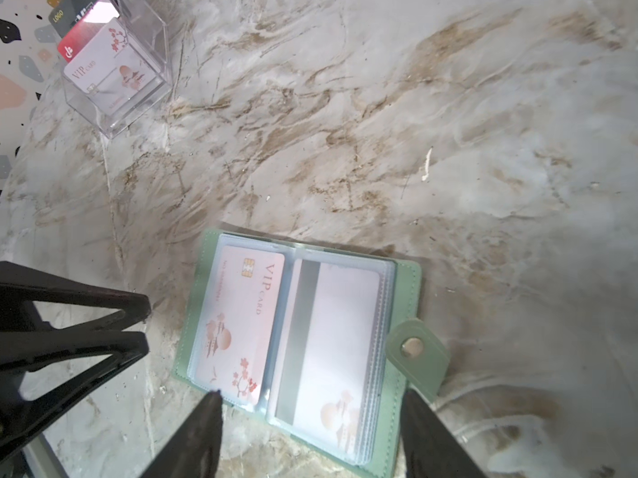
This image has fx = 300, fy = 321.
Range to point (546, 305)? Answer: 13.9 cm
Range to point (534, 100)? Answer: 15.7 cm
Range to point (98, 47)? Answer: 29.0 cm
Range to point (396, 117)? Answer: 18.9 cm
Range to point (18, 308)? Answer: 16.0 cm
Range to point (151, 465)? Answer: 6.5 cm
